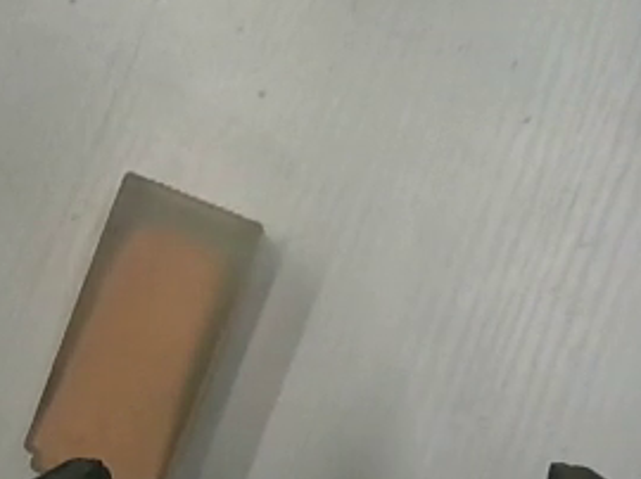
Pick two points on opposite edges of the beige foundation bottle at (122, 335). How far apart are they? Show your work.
Real size ≈ 3.1 cm
Edges: (73, 316), (207, 370)
Apparent size = √((207 − 73)² + (370 − 316)²) = 144 px
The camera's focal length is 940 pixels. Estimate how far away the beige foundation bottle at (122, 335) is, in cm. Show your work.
Depth = focal length × real size / apparent size = 940 × 3.1 / 144 = 20.2 cm
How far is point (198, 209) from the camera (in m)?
0.204
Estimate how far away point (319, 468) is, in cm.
23.7
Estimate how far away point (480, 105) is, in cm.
23.2
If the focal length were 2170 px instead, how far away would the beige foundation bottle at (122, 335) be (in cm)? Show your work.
Depth = focal length × real size / apparent size = 2170 × 3.1 / 144 = 46.7 cm
